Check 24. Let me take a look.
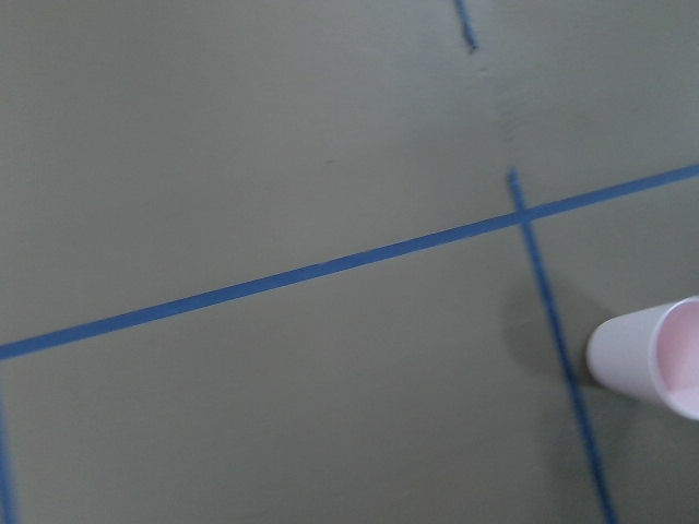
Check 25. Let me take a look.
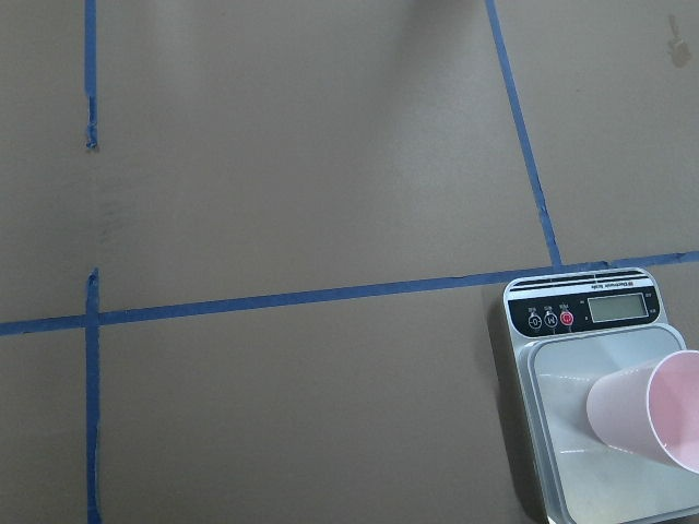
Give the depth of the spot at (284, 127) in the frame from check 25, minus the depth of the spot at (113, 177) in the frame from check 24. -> 9.8 cm.
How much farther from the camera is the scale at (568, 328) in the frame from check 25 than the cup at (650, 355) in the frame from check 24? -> 10.0 cm.
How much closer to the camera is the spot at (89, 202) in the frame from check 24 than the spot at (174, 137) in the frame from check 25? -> 8.6 cm.
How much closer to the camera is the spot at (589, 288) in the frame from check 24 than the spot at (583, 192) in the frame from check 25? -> 7.7 cm.
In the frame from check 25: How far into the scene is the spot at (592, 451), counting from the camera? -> 39.0 cm.
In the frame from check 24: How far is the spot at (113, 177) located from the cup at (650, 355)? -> 38.8 cm.
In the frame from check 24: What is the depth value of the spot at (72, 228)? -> 35.7 cm.
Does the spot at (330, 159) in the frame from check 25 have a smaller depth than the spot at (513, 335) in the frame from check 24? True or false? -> False.
